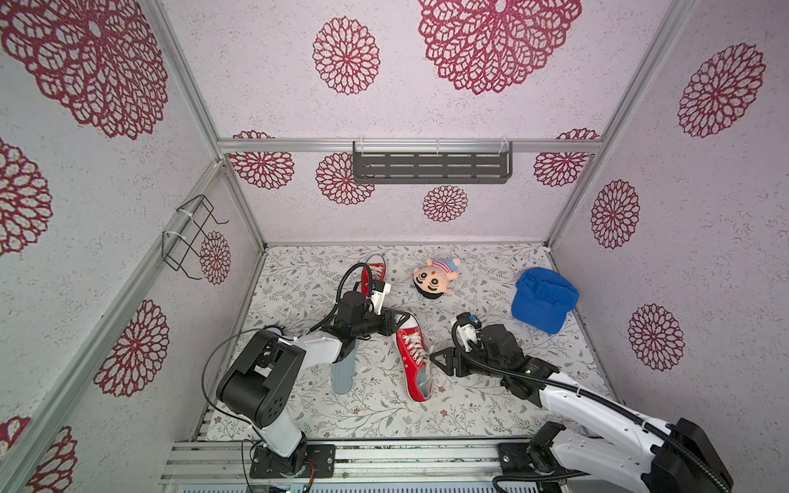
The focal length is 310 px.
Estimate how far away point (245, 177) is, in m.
1.044
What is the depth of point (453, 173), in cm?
95.5
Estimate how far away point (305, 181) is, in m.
1.057
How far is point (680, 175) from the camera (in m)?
0.719
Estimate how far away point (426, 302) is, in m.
1.062
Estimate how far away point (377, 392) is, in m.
0.870
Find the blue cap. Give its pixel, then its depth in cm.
(543, 300), 102.3 cm
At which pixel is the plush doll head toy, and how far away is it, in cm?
(431, 280), 101.6 cm
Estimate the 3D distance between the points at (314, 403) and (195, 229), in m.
0.572
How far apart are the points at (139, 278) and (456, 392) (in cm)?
82.0
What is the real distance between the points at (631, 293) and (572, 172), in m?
0.444
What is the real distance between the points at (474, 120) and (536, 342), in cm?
70.8
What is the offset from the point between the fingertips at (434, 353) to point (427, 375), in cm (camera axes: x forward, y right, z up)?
1.0, -1.9, -5.9
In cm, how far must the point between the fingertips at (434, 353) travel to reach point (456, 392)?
16.0
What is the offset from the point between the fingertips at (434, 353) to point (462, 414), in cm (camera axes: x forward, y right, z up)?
3.0, 7.8, -17.2
